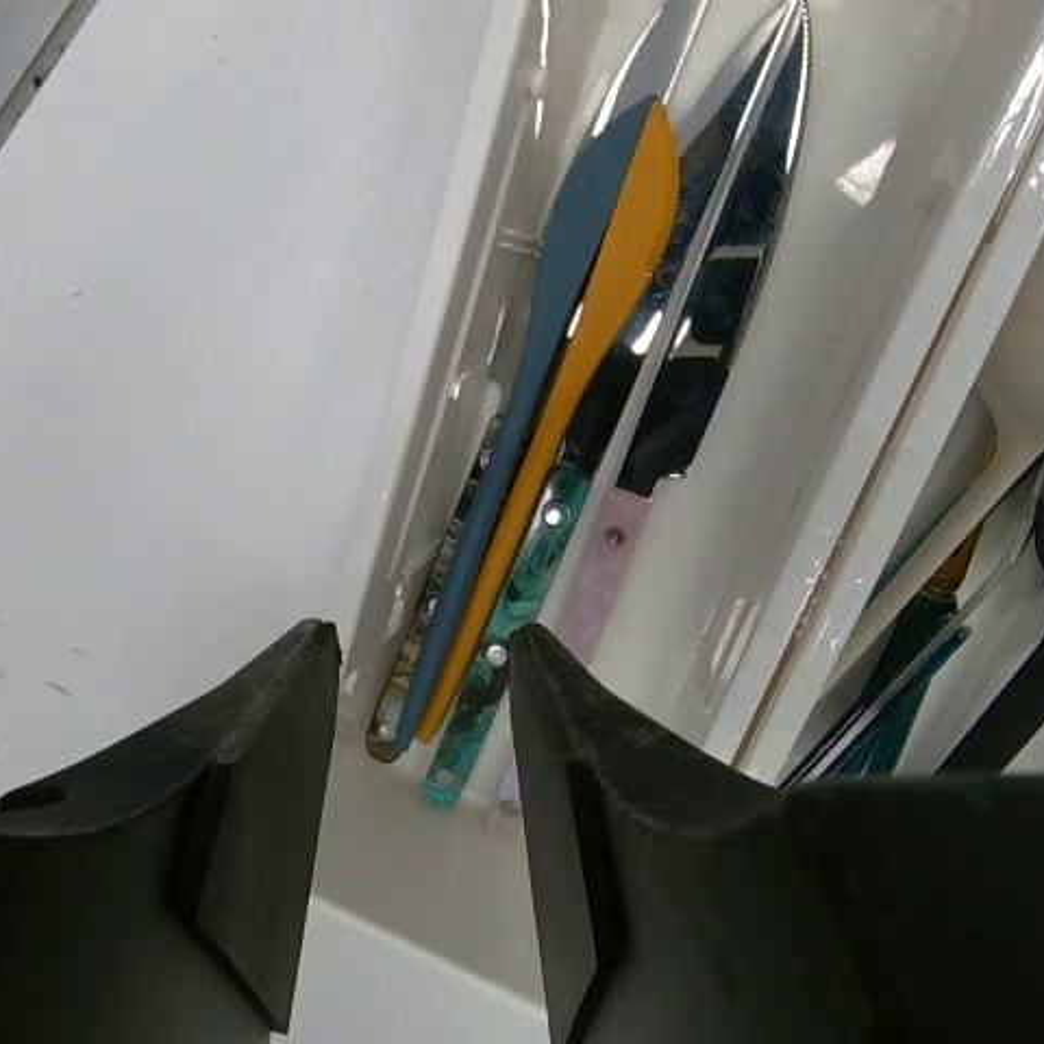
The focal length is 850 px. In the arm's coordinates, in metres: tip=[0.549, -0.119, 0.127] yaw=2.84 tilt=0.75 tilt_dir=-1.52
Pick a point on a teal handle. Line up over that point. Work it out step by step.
Teal handle: pixel (566, 490)
Where the gripper would land: (532, 530)
Offset right in the image ≈ 0.009 m
Offset up in the image ≈ 0.011 m
Image right, in the arm's axes = (cos(yaw), sin(yaw)) = (cos(2.84), sin(2.84)) = (-0.955, 0.297)
Image up, in the arm's axes = (-sin(yaw), cos(yaw)) = (-0.297, -0.955)
Move = offset right × image right + offset up × image up = 0.009 × (-0.955, 0.297) + 0.011 × (-0.297, -0.955) = (-0.012, -0.008) m
New position = tip + move = (0.549, -0.119) + (-0.012, -0.008) = (0.537, -0.127) m
Length of the move = √((-0.012)² + (-0.008)²) = 0.014 m
Lined up to begin with (within 0.02 m)? 0.014 < 0.02, so yes
